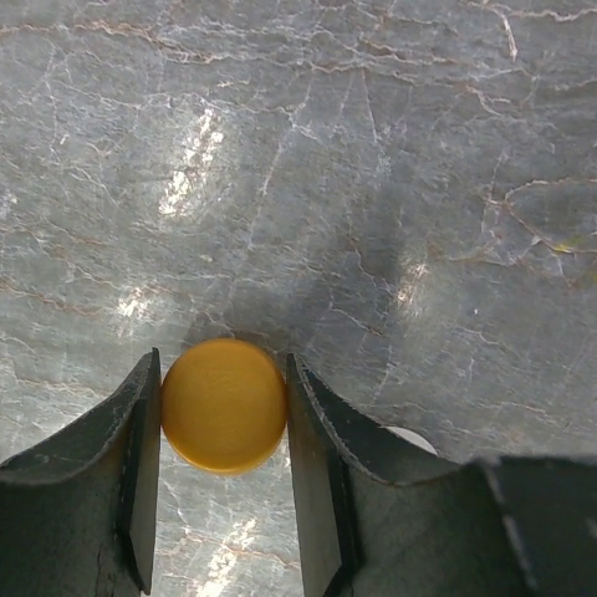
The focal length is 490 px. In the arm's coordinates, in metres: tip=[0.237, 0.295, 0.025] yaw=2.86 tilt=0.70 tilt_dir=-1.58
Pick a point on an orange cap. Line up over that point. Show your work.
Orange cap: pixel (224, 406)
Where the gripper would land: (228, 367)
Offset right in the picture ≈ 0.001 m
Offset up in the picture ≈ -0.007 m
Picture right, in the arm's axes = (cos(yaw), sin(yaw)) = (cos(2.86), sin(2.86)) = (-0.961, 0.278)
Picture up, in the arm's axes = (-sin(yaw), cos(yaw)) = (-0.278, -0.961)
Move = offset right × picture right + offset up × picture up = 0.001 × (-0.961, 0.278) + (-0.007) × (-0.278, -0.961) = (0.001, 0.007) m
Target = tip + move = (0.237, 0.295) + (0.001, 0.007) = (0.238, 0.302) m
Length of the move = √(0.001² + 0.007²) = 0.007 m
Already lined up (within 0.02 m)? 0.007 < 0.02, so yes
